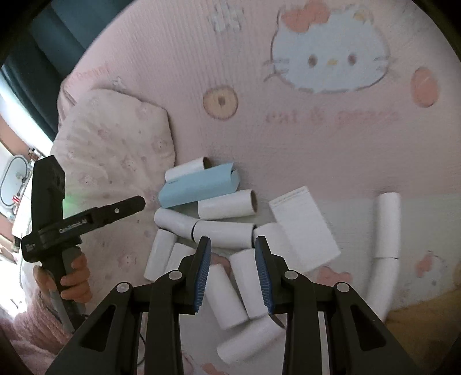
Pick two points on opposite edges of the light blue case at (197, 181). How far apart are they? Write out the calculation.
True span: about 5.3 cm
Edges: (195, 172), (201, 199)
Span in the image = sqrt((201 - 195)^2 + (199 - 172)^2) = 28 px
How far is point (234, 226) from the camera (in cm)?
27.9
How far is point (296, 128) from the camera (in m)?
0.236
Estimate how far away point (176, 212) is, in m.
0.336
